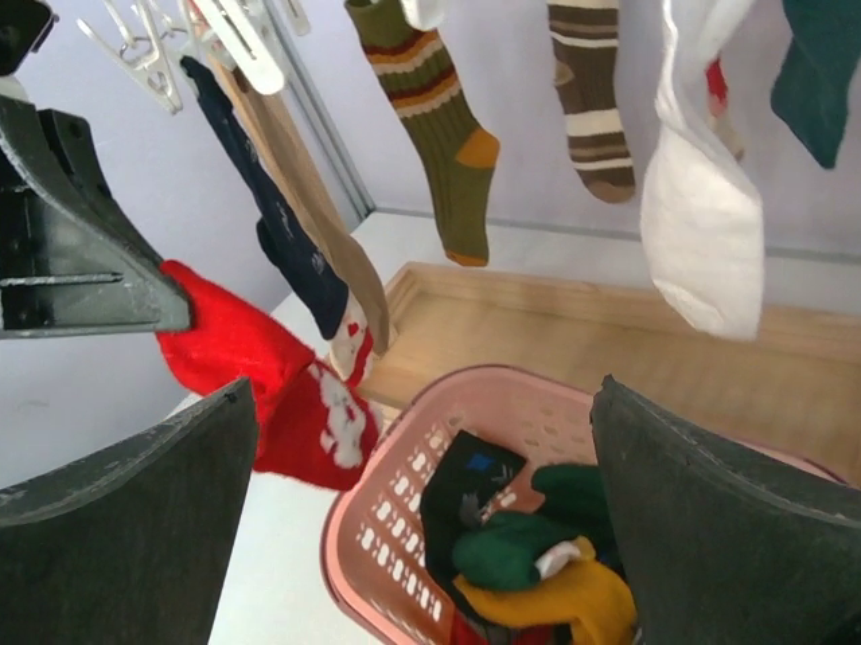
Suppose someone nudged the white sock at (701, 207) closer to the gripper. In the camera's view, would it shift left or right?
left
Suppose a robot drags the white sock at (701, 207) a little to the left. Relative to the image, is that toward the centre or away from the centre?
toward the centre
